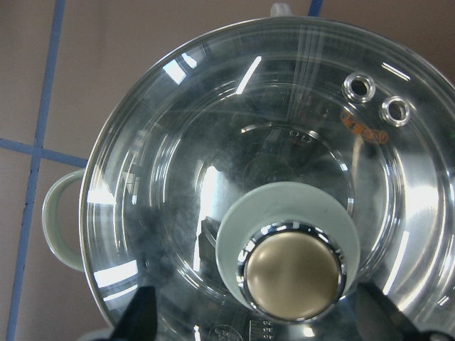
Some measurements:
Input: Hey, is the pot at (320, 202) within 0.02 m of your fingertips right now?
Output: No.
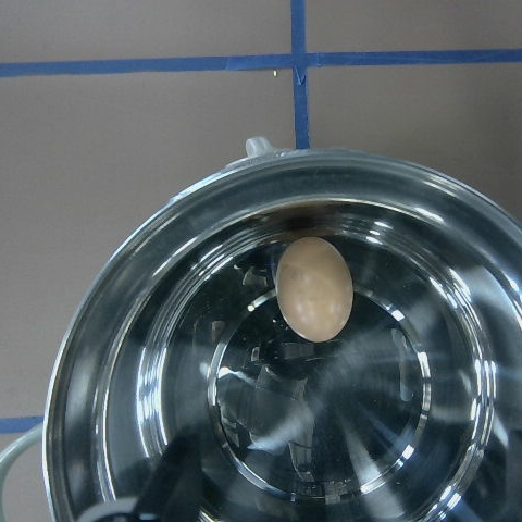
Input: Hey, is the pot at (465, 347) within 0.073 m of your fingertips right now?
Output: No.
